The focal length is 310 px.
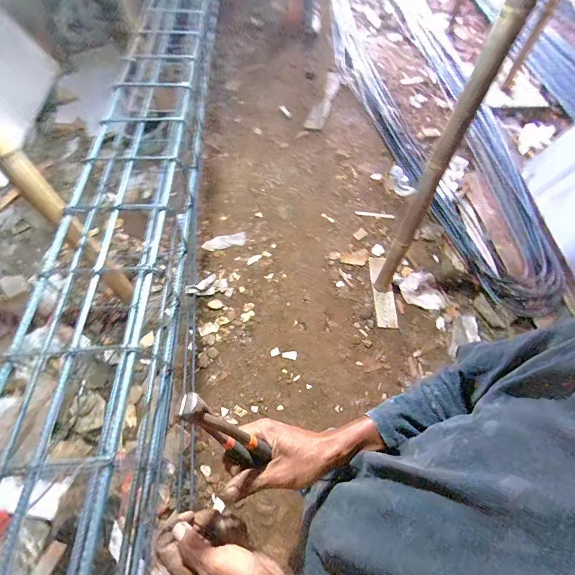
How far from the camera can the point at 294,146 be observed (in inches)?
75.99

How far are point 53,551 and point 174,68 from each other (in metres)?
1.617

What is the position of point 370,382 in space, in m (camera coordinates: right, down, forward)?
(0.346, 0.398, 1.321)

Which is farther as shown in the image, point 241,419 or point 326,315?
point 326,315

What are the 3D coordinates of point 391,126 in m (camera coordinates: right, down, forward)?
(0.630, -0.969, 1.897)

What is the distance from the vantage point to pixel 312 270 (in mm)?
1569

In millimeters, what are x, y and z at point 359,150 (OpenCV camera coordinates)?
(419, -799, 1830)

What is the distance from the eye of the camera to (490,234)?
1.535 meters

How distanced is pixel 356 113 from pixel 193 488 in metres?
2.185

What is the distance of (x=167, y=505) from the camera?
1141mm

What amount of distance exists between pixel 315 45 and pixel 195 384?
2290mm

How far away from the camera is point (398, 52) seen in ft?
7.401

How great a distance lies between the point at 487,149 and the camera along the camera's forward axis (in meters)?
1.704

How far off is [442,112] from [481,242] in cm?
110.2

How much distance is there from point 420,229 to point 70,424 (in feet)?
5.874

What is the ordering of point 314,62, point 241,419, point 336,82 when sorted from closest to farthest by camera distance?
point 241,419 < point 336,82 < point 314,62

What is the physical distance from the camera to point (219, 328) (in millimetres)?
1467

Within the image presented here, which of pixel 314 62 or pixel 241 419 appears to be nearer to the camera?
pixel 241 419

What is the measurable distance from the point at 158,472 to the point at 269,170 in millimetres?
1585

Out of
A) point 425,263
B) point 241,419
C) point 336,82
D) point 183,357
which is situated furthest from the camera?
point 336,82

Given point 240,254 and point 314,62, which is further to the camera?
point 314,62

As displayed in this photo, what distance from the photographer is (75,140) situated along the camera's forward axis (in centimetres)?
217.0

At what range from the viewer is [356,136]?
1.861 m
